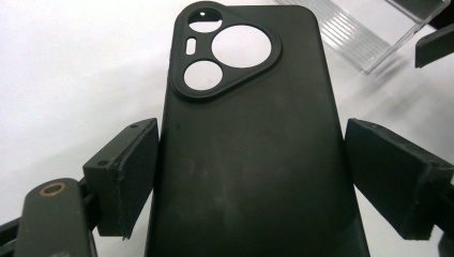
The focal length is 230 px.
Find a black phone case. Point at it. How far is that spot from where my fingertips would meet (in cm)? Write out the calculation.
Where the fingertips would meet: at (247, 132), depth ≈ 11.2 cm
Black phone case: at (254, 198), depth ≈ 8.2 cm
Forward = object depth - fingertip depth = 8.2 - 11.2 = -3.0 cm
Right of the fingertips ≈ 0.0 cm
Down from the fingertips ≈ 2.3 cm
Straight-line distance = sqrt(forward^2 + right^2 + down^2) = sqrt((-3.0)^2 + 0.0^2 + 2.3^2) = 3.8 cm
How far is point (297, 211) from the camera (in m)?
0.080
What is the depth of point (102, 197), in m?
0.065
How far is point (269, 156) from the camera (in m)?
0.087
